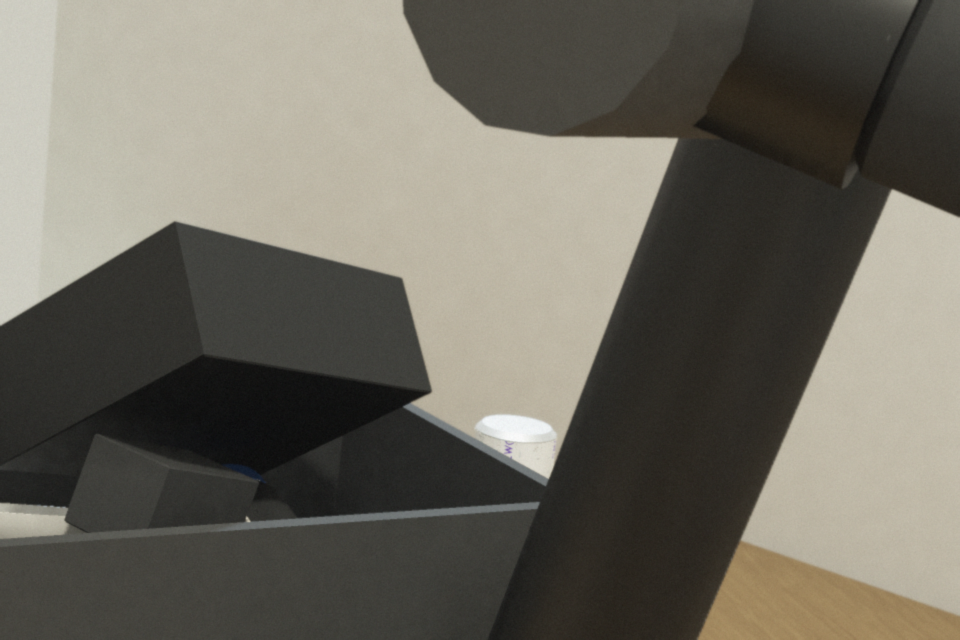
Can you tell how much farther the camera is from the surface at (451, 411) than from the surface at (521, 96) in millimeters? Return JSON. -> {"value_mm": 4553}
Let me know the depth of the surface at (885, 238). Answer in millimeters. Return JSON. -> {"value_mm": 4044}
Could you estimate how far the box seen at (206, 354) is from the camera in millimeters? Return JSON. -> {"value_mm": 770}
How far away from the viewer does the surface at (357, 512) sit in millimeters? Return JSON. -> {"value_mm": 1037}
